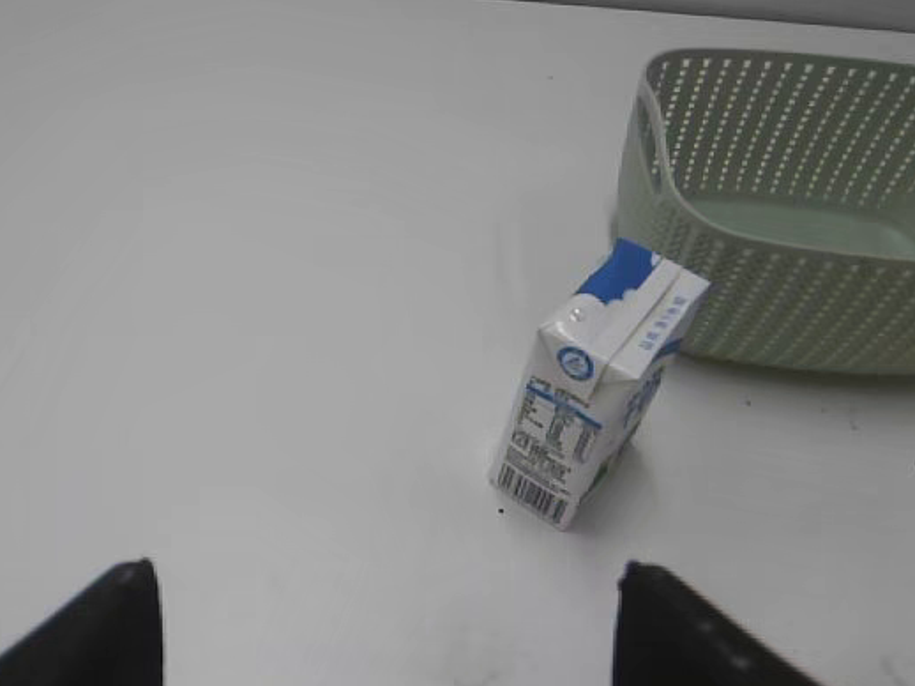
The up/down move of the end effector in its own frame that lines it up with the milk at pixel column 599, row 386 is 3.0 cm down.
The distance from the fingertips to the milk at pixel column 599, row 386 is 19.8 cm.
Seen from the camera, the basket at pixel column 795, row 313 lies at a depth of 38.7 cm.
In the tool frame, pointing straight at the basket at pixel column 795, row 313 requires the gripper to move down.
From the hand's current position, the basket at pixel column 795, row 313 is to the right.
